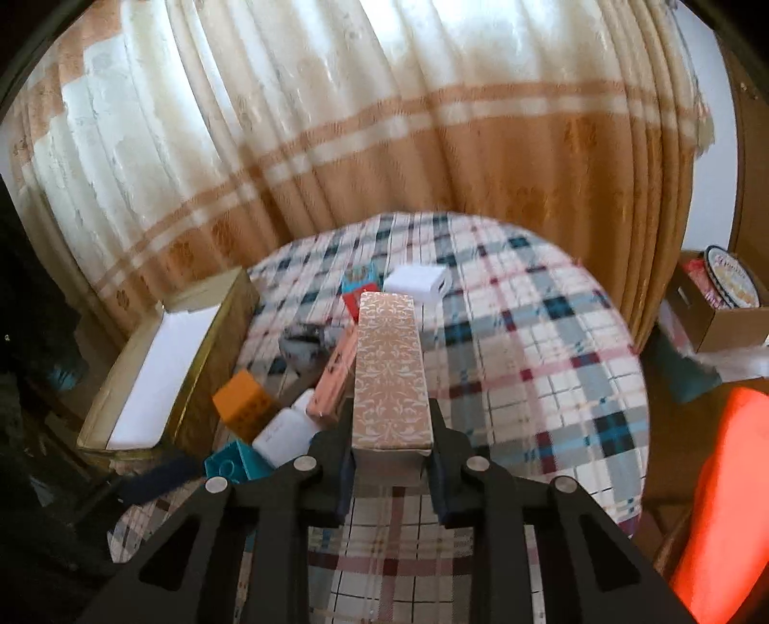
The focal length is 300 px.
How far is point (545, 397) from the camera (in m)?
0.153
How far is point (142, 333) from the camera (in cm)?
33.8
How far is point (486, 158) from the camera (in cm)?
45.4
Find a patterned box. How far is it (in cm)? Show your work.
Position in the image: (390, 370)
Edge pixels: (354, 388), (426, 390)
Size in pixels = √((426 − 354)² + (390 − 388)²) = 72 px
True size ≈ 2.5 cm
Depth = focal length × true size ÷ size in pixels = 300 × 2.5 ÷ 72 = 10.4 cm
